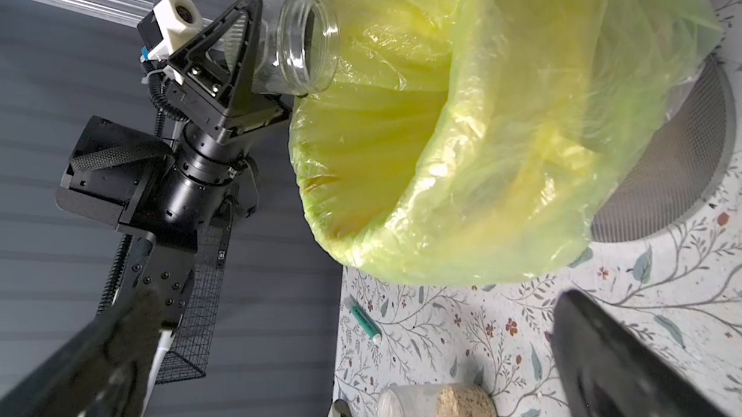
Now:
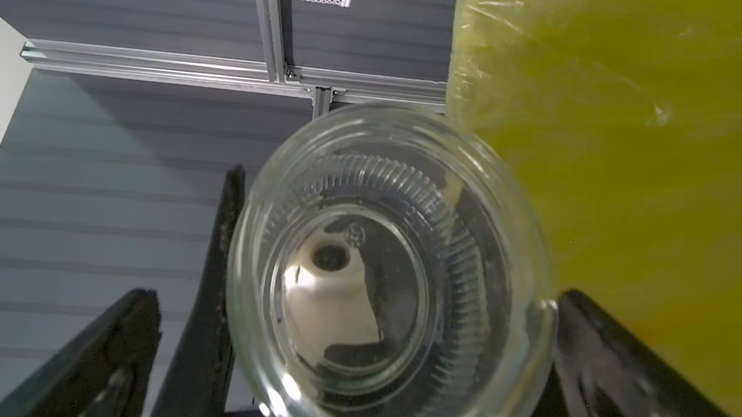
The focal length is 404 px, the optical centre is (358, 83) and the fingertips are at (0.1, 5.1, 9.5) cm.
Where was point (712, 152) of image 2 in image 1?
[418, 105]
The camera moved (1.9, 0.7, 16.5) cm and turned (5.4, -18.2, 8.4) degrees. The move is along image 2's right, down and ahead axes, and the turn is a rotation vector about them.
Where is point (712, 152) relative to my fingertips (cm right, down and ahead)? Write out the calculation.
In image 1: (418, 105)
Lens distortion: small
Without the rotation = (418, 105) rotated by (-5.4, 18.2, -8.4) degrees = (568, 128)
Shift in x = 568 - 712 = -144 px
Pixels from centre = 568 - 358 = 210 px
Depth = (focal length * move right - pixels from centre * move ahead) / shift = (404 * 1.9 - 210 * 16.5) / (-144) = (767.6 - 3465) / (-144) = -2697.4 / (-144) = 18.7 cm
Right of the camera ≈ 16.5 cm
Down from the camera ≈ 3.0 cm
From the fingertips = (right, down, depth) - fingertips = (16.5, 3.0, 18.7) - (0.1, 5.1, 9.5) = (16.4, -2.1, 9.2) cm
If I closed now, would that point be between the fingertips? no
